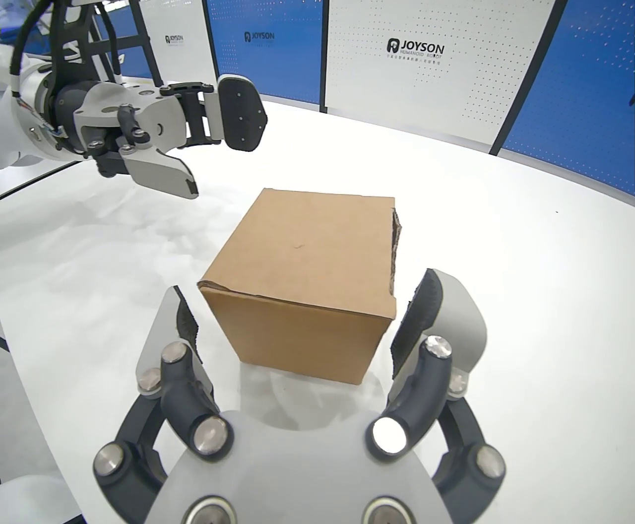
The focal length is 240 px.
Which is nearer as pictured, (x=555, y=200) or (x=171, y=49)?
(x=555, y=200)

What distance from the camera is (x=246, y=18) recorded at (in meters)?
1.84

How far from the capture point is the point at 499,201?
300 mm

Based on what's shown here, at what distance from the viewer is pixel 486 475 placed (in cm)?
5.8

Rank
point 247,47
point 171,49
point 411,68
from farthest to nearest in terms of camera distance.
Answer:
1. point 171,49
2. point 247,47
3. point 411,68

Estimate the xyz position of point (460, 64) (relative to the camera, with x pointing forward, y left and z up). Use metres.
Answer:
(1.473, -1.041, 1.359)

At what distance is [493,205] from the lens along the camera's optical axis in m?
0.29

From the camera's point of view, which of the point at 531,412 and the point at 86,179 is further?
the point at 86,179

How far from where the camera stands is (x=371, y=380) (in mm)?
160

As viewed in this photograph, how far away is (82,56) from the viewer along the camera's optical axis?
175 millimetres

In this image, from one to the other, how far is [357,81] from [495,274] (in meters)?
2.28

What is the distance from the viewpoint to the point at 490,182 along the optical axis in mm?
332

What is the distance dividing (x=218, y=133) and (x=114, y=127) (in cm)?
7.9

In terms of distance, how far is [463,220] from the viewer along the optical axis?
0.895 ft

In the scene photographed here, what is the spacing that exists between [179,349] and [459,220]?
0.30 meters

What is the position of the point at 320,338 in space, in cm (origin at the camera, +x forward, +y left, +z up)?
(10.8, -0.6, -3.3)

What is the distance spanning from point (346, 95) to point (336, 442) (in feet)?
8.23

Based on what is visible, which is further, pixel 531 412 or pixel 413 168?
pixel 413 168

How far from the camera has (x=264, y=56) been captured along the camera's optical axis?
2017mm

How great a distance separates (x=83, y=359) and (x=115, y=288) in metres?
0.06

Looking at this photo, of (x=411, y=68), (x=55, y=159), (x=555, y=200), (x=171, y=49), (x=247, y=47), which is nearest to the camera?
(x=55, y=159)

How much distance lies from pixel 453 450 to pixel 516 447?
11.6cm

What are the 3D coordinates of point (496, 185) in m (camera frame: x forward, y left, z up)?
(0.325, -0.272, 0.115)
